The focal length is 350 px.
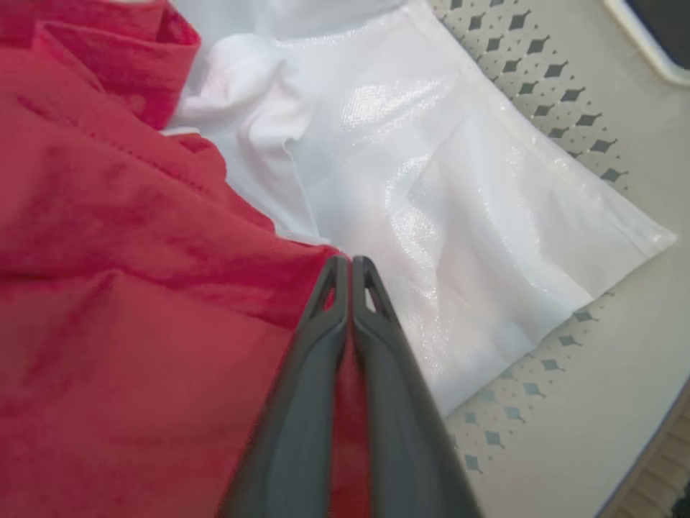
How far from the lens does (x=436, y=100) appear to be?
0.542 feet

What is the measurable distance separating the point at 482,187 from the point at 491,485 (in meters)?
0.120

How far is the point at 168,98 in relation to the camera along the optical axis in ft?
0.449

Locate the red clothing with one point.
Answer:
(58, 287)

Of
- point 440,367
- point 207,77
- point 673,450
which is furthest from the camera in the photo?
point 440,367

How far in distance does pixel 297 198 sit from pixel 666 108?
146mm

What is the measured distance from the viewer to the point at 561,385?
137 millimetres

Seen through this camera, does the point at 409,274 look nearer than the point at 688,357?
No

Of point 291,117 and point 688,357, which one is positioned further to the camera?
point 291,117

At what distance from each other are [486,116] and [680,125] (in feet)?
0.231

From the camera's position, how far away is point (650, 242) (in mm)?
137

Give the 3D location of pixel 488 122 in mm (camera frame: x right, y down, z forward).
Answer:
(67, -64, 160)

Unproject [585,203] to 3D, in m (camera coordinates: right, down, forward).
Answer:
(0.104, -0.024, 0.149)

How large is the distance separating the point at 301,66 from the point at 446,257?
0.115 m

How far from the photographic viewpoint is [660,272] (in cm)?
13.1

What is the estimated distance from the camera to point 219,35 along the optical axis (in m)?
0.141

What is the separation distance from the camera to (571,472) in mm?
112

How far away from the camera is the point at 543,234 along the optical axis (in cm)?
15.3
